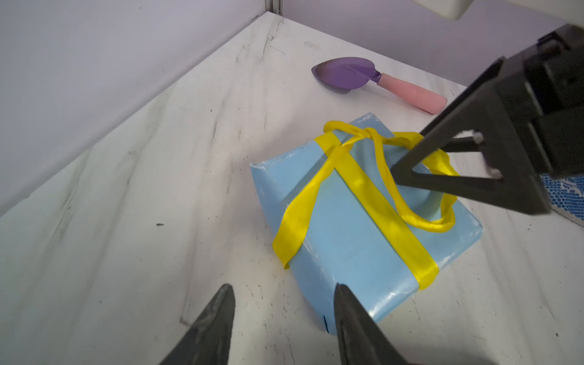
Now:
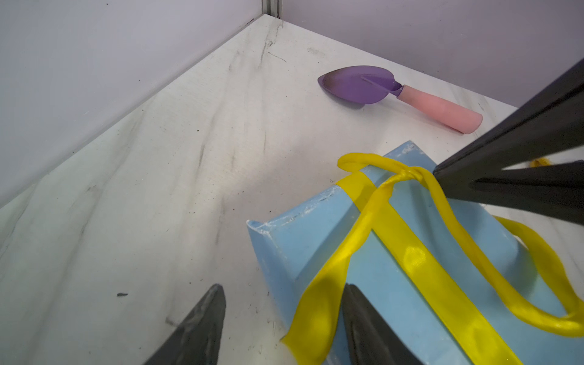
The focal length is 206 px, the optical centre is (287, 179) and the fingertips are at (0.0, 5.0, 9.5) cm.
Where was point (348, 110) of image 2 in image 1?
[336, 95]
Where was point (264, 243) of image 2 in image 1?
[261, 175]
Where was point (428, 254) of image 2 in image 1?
[370, 182]
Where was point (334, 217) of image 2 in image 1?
[311, 161]
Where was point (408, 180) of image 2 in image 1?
[363, 139]
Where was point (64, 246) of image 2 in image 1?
[116, 192]
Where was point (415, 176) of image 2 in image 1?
[366, 135]
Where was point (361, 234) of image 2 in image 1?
[327, 170]
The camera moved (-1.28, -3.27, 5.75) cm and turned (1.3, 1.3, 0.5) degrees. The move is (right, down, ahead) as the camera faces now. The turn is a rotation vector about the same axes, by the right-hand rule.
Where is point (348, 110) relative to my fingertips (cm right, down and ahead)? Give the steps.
Match in image 1: (336, 95)
Lens distortion: small
Without the rotation = (336, 95) rotated by (-1.3, -1.3, -0.5) degrees = (330, 100)
Shift in x = 330 - 348 = -18 px
Pixels from centre = 330 - 287 = 43 px
Depth = (focal length * move right - pixels from centre * move ahead) / shift = (206 * (-1.28) - 43 * 5.75) / (-18) = (-263.68 - 247.25) / (-18) = -510.93 / (-18) = 28.4 cm
Right of the camera: about 8.4 cm
Down from the camera: about -8.9 cm
From the fingertips = (right, down, depth) - fingertips = (8.4, -8.9, 28.4) - (0.0, 5.0, 9.5) = (8.4, -13.9, 18.9) cm
Between the fingers? no
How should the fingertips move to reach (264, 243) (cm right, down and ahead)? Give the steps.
Match in image 1: (261, 175)
Lens distortion: small
Without the rotation = (261, 175) rotated by (-1.3, -1.3, -0.5) degrees = (256, 180)
Shift in y = 180 - 243 = -63 px
Pixels from centre = 180 - 179 = 1 px
Depth = (focal length * move down - pixels from centre * move ahead) / shift = (206 * (-3.27) - 1 * 5.75) / (-63) = (-673.62 - 5.75) / (-63) = -679.37 / (-63) = 10.8 cm
Right of the camera: about -1.2 cm
Down from the camera: about 3.2 cm
From the fingertips = (right, down, depth) - fingertips = (-1.2, 3.2, 10.8) - (0.0, 5.0, 9.5) = (-1.2, -1.8, 1.3) cm
Between the fingers? no
